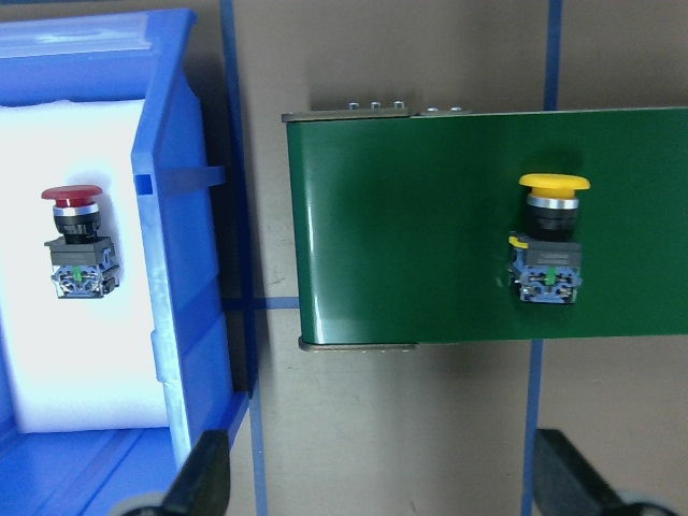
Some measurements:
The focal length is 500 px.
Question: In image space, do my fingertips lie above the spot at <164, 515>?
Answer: Yes.

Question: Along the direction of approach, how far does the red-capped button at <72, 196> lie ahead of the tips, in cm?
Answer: Roughly 18.4 cm.

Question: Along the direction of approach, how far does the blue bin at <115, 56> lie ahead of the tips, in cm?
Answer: Roughly 17.0 cm.

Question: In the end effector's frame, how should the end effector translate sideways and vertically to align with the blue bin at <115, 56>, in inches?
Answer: 6.2 in to the left and 6.6 in up.

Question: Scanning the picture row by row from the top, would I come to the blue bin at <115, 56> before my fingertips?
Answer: Yes.

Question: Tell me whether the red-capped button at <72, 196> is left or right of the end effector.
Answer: Left.

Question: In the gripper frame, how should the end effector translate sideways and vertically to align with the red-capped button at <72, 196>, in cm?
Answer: 19.9 cm to the left and 8.0 cm up.

